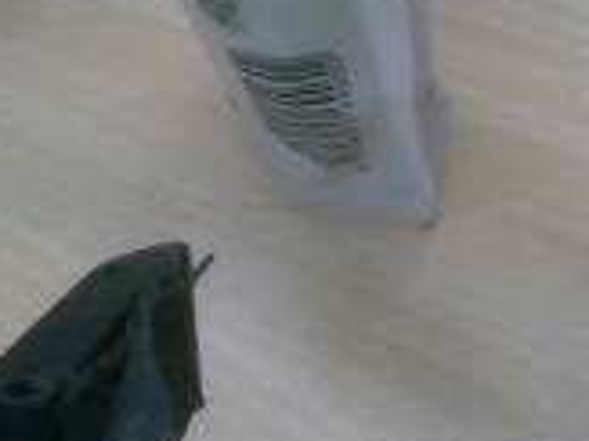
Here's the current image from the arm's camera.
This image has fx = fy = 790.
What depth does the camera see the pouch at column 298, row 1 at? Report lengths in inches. It's roughly 5.7 in from the lens.
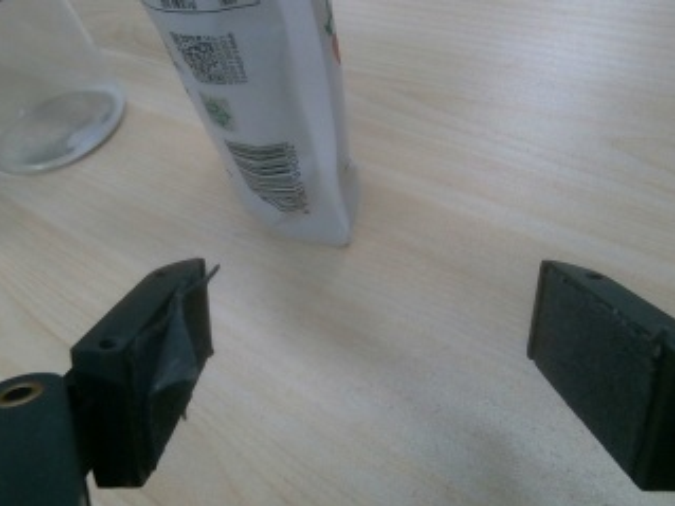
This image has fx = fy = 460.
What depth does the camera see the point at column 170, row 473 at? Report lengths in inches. It's roughly 5.6 in from the lens.
